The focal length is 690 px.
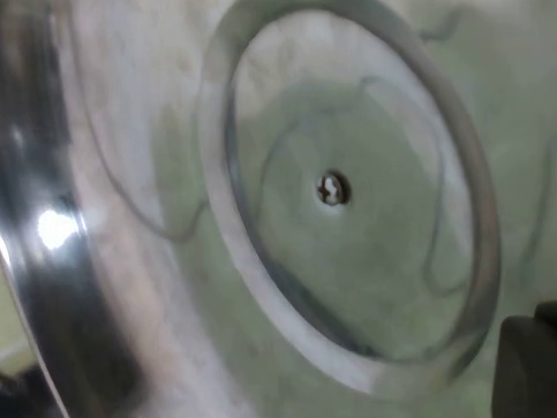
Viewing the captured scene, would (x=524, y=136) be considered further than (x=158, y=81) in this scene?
No

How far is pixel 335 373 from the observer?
0.629ft

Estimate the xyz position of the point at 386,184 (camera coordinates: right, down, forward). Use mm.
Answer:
(27, -6, 170)

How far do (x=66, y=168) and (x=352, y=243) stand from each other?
89 millimetres

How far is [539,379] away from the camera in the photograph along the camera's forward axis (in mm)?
89

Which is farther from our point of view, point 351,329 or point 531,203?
point 351,329

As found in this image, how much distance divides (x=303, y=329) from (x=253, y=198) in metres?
0.041

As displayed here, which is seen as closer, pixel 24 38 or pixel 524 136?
pixel 524 136

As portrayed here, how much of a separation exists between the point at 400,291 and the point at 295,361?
0.045 meters

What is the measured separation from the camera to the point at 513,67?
0.126 meters

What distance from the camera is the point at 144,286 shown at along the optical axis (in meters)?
0.218

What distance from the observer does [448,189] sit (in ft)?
0.508

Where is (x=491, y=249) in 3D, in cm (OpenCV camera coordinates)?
(4.5, 0.9, 14.7)

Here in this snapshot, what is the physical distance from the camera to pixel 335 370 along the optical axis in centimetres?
19.2

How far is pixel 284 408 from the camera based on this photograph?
7.85 inches

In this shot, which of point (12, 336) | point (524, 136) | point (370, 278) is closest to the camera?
point (524, 136)

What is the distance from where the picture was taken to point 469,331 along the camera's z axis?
157 mm

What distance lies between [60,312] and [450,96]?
0.430 ft

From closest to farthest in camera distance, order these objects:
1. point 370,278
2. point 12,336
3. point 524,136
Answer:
point 524,136 < point 370,278 < point 12,336

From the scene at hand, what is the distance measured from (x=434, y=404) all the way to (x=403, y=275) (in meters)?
0.031

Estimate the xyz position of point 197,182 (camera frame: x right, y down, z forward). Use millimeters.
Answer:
(-25, -8, 214)

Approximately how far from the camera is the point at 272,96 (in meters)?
0.190

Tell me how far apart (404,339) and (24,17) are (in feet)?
0.430
